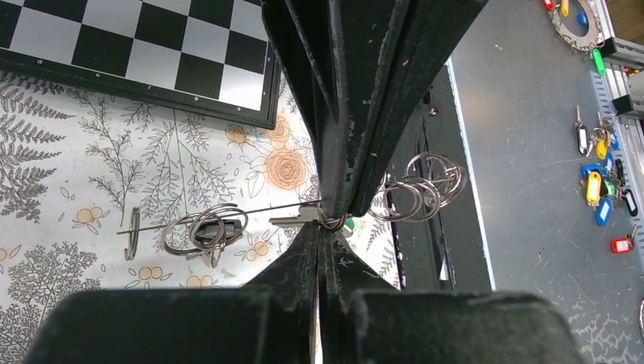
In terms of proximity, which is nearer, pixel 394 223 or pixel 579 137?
pixel 394 223

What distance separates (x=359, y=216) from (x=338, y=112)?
0.039m

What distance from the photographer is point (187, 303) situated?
0.107 feet

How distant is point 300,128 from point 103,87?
168mm

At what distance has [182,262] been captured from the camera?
0.910 feet

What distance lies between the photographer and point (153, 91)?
0.914ft

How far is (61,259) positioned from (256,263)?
0.462 ft

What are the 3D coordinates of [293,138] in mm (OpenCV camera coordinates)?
(-28, -43, 342)

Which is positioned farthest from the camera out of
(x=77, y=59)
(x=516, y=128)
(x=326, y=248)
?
(x=516, y=128)

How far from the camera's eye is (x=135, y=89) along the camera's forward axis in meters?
0.274

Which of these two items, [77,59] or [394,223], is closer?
[77,59]

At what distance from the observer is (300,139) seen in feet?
1.132

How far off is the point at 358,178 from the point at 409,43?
4.2cm

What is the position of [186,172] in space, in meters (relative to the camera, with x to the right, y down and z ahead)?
(-0.114, -0.008, 0.294)

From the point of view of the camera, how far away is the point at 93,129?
0.273 m

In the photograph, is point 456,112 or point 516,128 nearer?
point 456,112

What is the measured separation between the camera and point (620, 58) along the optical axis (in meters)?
0.630

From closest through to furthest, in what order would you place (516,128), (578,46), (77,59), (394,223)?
(77,59)
(394,223)
(516,128)
(578,46)

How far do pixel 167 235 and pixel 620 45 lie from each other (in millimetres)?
800

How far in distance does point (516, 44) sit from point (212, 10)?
1.496 feet

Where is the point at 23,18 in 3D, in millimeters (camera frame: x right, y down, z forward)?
(-214, -117, 253)

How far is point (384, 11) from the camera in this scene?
0.075 metres

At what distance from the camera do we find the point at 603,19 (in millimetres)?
648
